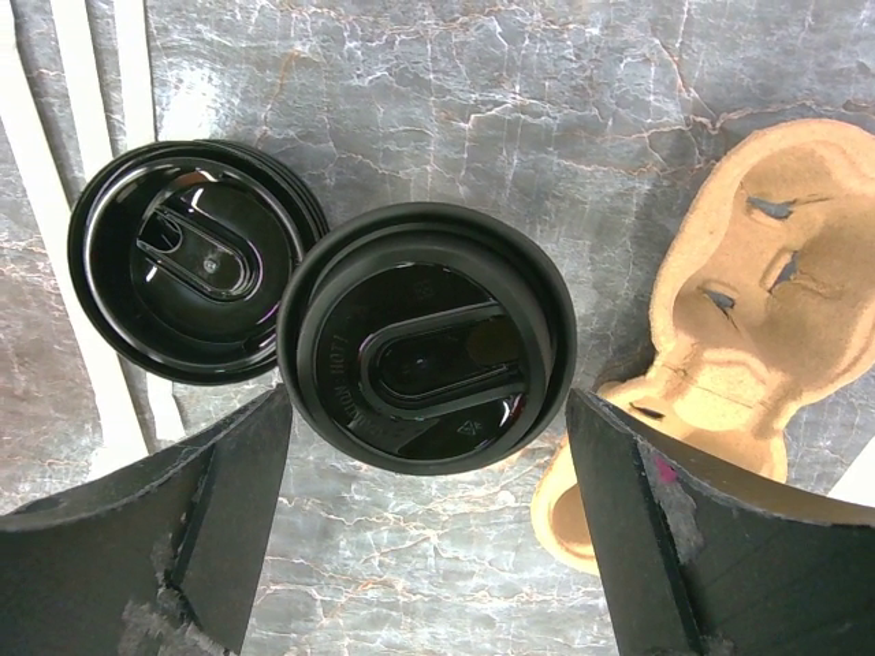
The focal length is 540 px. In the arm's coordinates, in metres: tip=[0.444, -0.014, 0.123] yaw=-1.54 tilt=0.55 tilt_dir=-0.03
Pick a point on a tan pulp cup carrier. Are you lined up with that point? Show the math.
Tan pulp cup carrier: pixel (763, 299)
Spot straight below the gripper: (428, 403)
Error right in the image ≈ 0.163 m
Error up in the image ≈ 0.000 m
Image right, in the arm's axes = (cos(yaw), sin(yaw)) = (cos(-1.54), sin(-1.54)) = (0.031, -1.000)
Image up, in the arm's axes = (-sin(yaw), cos(yaw)) = (1.000, 0.031)
Move = error right * image right + error up * image up = 0.163 * (0.031, -1.000) + 0.000 * (1.000, 0.031) = (0.005, -0.163) m
Goal = tip + move = (0.444, -0.014) + (0.005, -0.163) = (0.449, -0.177) m
Distance to move = sqrt(0.005^2 + (-0.163)^2) = 0.163 m
Lined up (within 0.02 m)? 0.163 >= 0.02, so no
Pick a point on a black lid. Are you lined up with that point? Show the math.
Black lid: pixel (193, 233)
Spot straight below the gripper: (428, 403)
Error right in the image ≈ -0.087 m
Error up in the image ≈ 0.039 m
Image right, in the arm's axes = (cos(yaw), sin(yaw)) = (cos(-1.54), sin(-1.54)) = (0.031, -1.000)
Image up, in the arm's axes = (-sin(yaw), cos(yaw)) = (1.000, 0.031)
Move = error right * image right + error up * image up = -0.087 * (0.031, -1.000) + 0.039 * (1.000, 0.031) = (0.036, 0.088) m
Goal = tip + move = (0.444, -0.014) + (0.036, 0.088) = (0.480, 0.074) m
Distance to move = sqrt(0.036^2 + 0.088^2) = 0.095 m
Lined up (within 0.02 m)? 0.095 >= 0.02, so no
